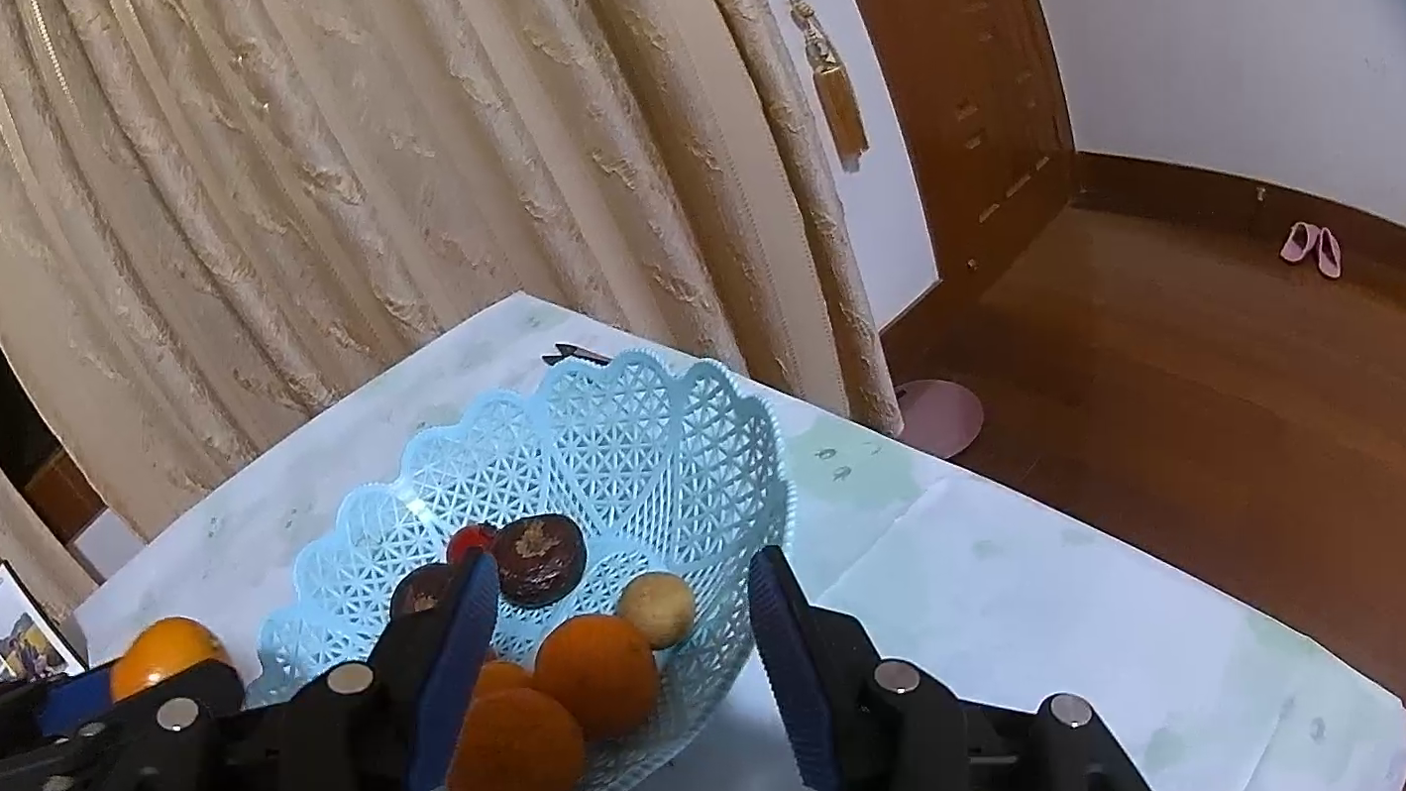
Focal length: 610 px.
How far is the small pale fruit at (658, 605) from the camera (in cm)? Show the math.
Actual size ≈ 2.5 cm
Opposite edges: (631, 580), (688, 633)
Apparent size = √((688 - 631)² + (633 - 580)²) = 78 px
Distance from the camera = focal length · actual size / apparent size = 610 · 2.5 / 78 = 19.6 cm
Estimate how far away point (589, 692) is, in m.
0.16
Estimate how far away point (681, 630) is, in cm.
18.3
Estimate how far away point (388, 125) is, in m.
0.71
